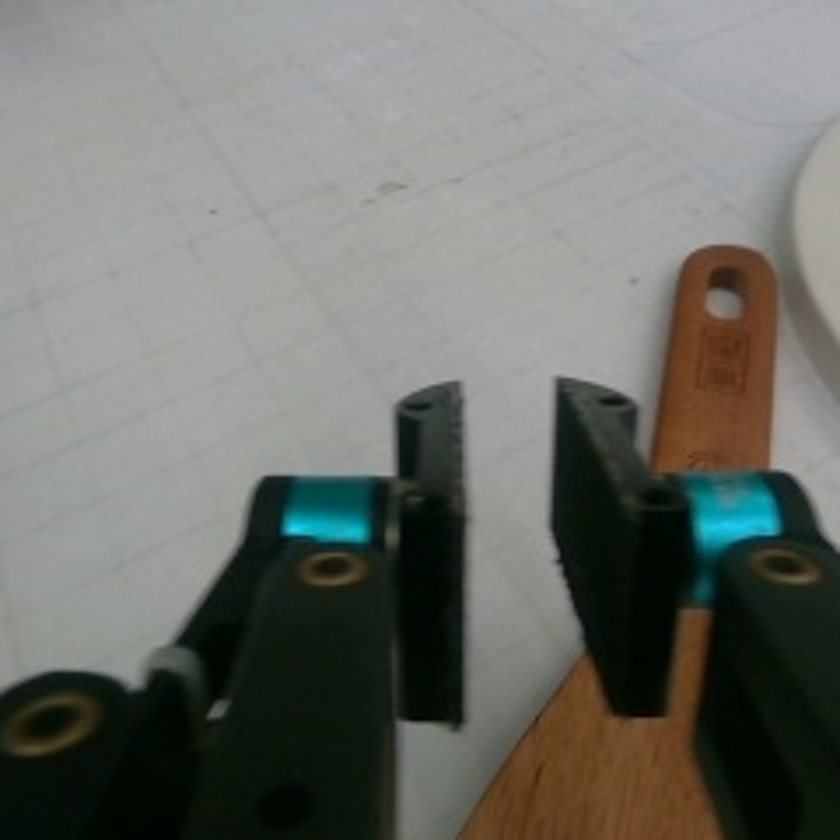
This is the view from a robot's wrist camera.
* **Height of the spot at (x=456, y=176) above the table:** 0.000 m
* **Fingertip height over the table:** 0.051 m
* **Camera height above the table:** 0.144 m
